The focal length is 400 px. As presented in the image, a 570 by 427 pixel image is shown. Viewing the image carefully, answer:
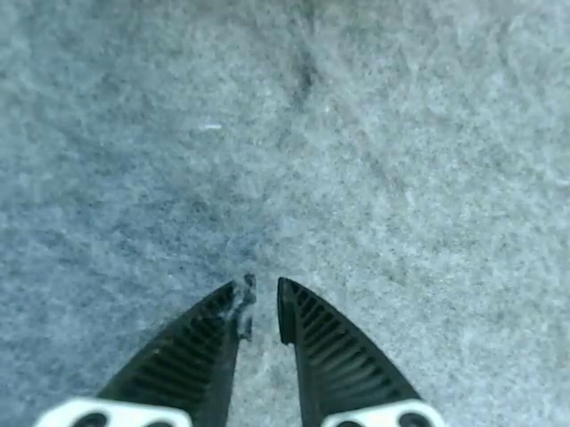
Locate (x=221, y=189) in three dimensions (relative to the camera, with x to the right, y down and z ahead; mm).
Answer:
(-24, -8, 130)

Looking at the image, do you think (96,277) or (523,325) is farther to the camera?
(523,325)

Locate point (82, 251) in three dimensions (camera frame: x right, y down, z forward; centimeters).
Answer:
(-6.4, 1.1, 12.2)

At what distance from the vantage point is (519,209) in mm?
147

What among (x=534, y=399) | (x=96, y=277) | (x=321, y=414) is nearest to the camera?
(x=321, y=414)

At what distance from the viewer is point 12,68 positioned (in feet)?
0.400

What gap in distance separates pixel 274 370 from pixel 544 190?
117mm

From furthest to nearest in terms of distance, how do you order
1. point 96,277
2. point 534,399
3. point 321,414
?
point 534,399 > point 96,277 > point 321,414

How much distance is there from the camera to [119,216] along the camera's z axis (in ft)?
0.407

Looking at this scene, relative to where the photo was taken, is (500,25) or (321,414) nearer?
(321,414)

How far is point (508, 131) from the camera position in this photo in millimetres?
148

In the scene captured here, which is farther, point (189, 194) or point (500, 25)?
point (500, 25)

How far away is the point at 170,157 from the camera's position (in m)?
0.128

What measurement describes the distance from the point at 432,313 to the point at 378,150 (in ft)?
0.195

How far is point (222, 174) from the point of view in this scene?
130mm

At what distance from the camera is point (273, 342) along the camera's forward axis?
5.09 inches

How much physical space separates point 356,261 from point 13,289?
0.105m

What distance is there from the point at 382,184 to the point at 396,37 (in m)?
0.053

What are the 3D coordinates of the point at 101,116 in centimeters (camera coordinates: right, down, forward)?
(-6.1, -3.1, 12.6)

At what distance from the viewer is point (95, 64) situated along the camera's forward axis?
0.127m

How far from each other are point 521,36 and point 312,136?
0.300 feet

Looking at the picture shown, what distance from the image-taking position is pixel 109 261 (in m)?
0.123
